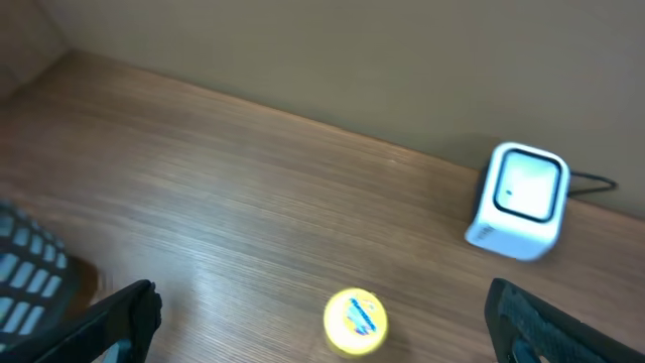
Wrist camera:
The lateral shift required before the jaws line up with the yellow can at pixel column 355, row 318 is 29 mm to the right.
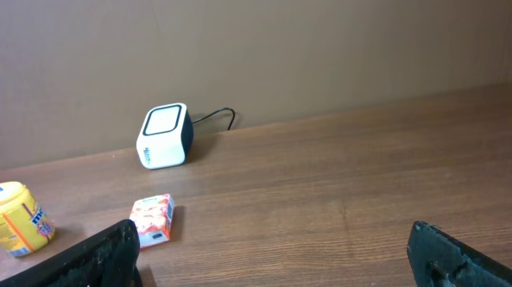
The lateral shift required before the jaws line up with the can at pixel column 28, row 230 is 335 mm to the left.
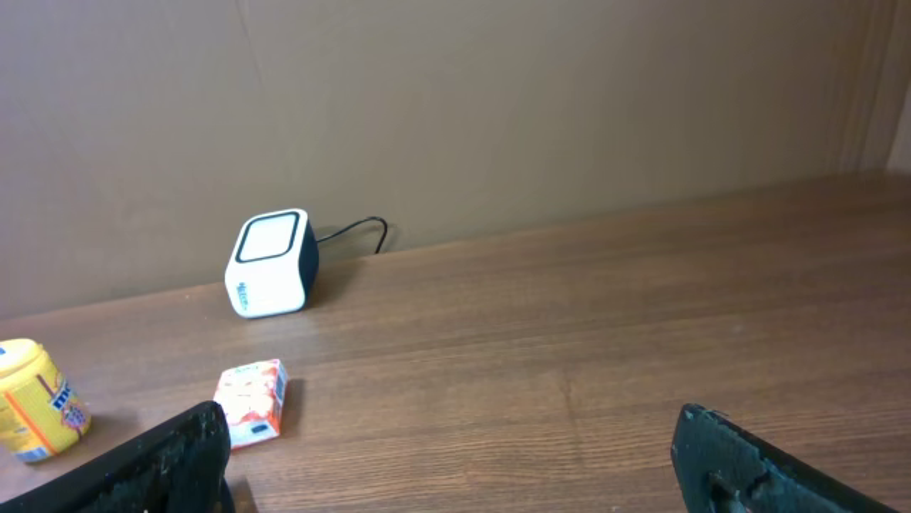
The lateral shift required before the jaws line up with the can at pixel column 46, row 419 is 335 mm to the left.
